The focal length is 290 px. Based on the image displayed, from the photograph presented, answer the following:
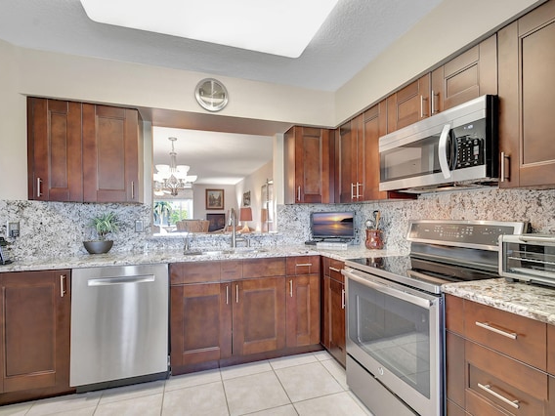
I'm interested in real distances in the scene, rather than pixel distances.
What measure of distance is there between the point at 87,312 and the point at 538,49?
288cm

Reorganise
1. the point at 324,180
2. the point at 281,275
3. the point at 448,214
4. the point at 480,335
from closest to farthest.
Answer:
the point at 480,335
the point at 448,214
the point at 281,275
the point at 324,180

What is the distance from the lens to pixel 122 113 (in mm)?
2277

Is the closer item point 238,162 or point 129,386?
point 129,386

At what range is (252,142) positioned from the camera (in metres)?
4.50

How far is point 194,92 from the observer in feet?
7.93

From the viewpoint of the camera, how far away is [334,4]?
1445 mm

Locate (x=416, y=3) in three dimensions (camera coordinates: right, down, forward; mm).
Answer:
(812, -1196, 1684)

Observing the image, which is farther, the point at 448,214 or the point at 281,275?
the point at 281,275

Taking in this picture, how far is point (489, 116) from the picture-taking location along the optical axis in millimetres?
1406

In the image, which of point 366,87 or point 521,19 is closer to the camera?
point 521,19

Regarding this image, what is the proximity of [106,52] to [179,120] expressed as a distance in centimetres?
71

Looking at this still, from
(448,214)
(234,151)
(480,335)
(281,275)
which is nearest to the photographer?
(480,335)

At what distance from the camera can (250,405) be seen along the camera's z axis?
1851 millimetres

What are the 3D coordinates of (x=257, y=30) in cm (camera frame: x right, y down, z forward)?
(-12, -103, 166)

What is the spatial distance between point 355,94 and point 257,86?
88 centimetres

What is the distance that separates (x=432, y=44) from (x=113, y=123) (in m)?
2.31

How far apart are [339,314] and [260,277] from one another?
0.69m

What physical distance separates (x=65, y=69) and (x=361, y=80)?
233cm

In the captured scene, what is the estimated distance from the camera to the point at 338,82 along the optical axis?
2698 millimetres

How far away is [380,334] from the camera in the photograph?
172 cm

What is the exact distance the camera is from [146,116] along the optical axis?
8.22 feet

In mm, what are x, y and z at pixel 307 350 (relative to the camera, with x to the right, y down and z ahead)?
(261, 1256, 2537)
